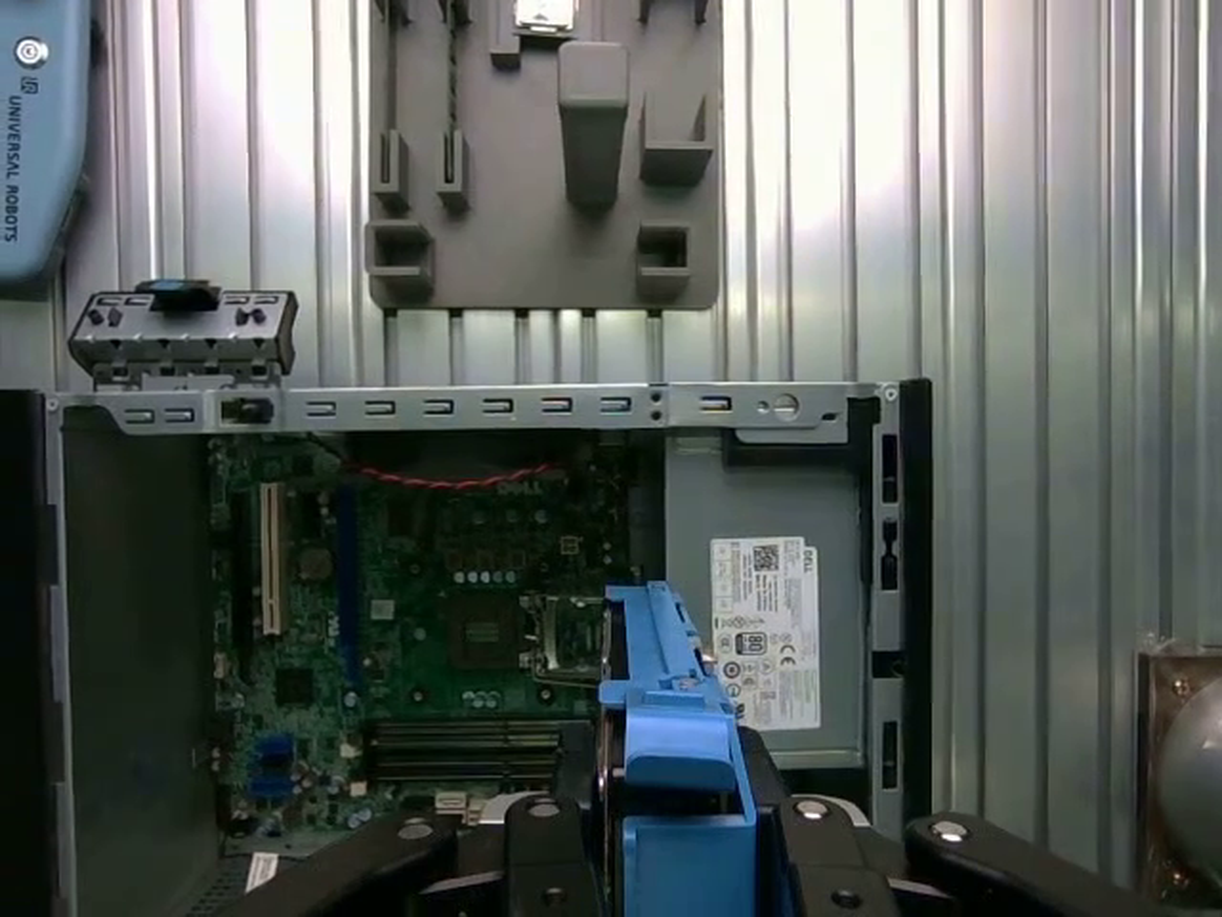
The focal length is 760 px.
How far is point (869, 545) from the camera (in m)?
0.29
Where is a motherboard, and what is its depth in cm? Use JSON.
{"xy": [442, 610], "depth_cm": 43.7}
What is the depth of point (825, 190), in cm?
45.3
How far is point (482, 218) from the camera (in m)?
0.44
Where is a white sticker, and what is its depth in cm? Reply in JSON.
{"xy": [766, 631], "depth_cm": 29.9}
